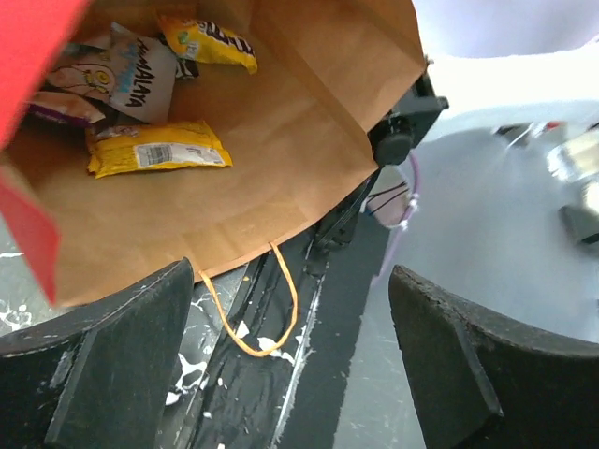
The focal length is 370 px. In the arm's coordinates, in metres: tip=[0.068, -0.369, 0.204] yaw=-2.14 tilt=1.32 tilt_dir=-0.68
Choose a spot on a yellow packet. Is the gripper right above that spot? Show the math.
Yellow packet: at (200, 41)
Where the gripper would land: (205, 334)
Error right in the image: about -0.043 m
Error up in the image: about 0.287 m
Image right, in the arm's axes = (cos(yaw), sin(yaw)) = (cos(-2.14), sin(-2.14)) = (-0.539, -0.842)
Image up, in the arm's axes = (-sin(yaw), cos(yaw)) = (0.842, -0.539)
Move = error right * image right + error up * image up = -0.043 * (-0.539, -0.842) + 0.287 * (0.842, -0.539) = (0.265, -0.118) m
New position = tip + move = (0.068, -0.369) + (0.265, -0.118) = (0.333, -0.487) m
Distance to move = sqrt(0.265^2 + (-0.118)^2) = 0.290 m
Lined up (within 0.02 m)? 0.290 >= 0.02, so no
